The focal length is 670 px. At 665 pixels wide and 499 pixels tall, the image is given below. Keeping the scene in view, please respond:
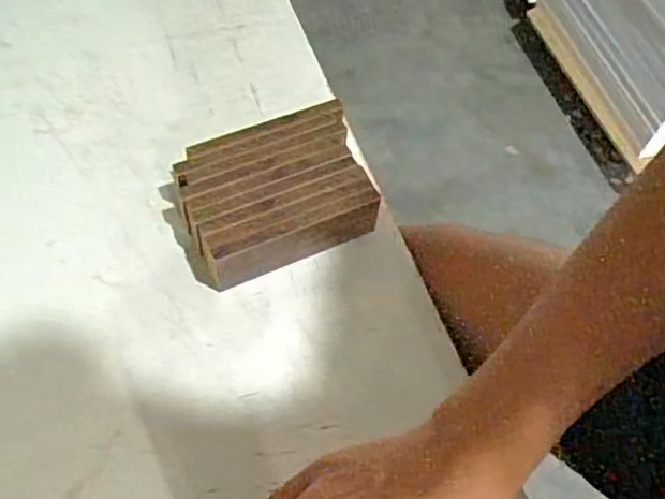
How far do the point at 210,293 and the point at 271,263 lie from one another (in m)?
0.067

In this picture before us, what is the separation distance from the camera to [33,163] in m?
0.721

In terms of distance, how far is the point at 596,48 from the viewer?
1840mm

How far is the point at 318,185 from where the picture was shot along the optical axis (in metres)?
0.657

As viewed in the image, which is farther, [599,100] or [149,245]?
[599,100]

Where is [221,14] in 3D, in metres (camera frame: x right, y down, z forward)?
(-0.139, -0.293, 0.832)

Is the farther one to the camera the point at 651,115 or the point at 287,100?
the point at 651,115

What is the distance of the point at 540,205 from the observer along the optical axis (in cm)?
184.4

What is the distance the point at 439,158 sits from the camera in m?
1.857

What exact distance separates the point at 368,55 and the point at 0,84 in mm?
1394

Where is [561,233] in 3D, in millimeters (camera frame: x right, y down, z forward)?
(624, -44, 1821)

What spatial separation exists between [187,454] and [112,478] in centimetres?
6.3

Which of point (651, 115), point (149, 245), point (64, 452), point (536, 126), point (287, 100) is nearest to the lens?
point (64, 452)

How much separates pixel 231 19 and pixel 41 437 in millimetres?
535

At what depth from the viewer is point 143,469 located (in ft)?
1.828

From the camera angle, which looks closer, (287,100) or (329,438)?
(329,438)

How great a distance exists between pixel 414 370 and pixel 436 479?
280mm

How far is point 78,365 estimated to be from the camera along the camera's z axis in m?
0.604

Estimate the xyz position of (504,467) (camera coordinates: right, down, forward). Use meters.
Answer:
(0.091, 0.115, 0.351)

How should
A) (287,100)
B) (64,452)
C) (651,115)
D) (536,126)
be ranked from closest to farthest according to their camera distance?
(64,452), (287,100), (651,115), (536,126)

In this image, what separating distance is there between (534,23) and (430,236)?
1680 millimetres

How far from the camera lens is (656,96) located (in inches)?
68.69

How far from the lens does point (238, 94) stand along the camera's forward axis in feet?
2.590
